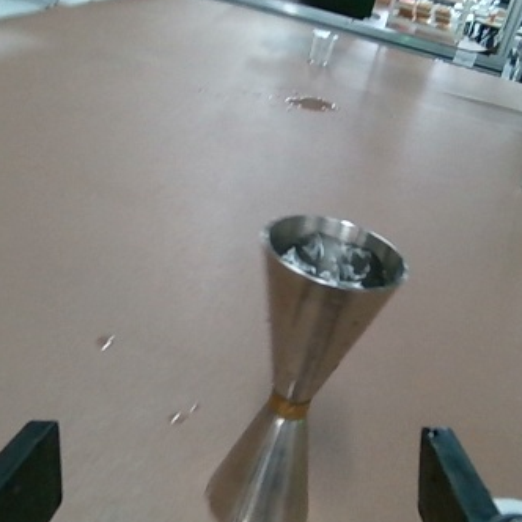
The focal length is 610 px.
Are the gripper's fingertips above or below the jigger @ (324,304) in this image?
Below.
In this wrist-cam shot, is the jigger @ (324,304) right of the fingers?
Yes.
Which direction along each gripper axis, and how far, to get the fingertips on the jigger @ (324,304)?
0.024 m to the right, then 0.038 m up, then 0.015 m forward.
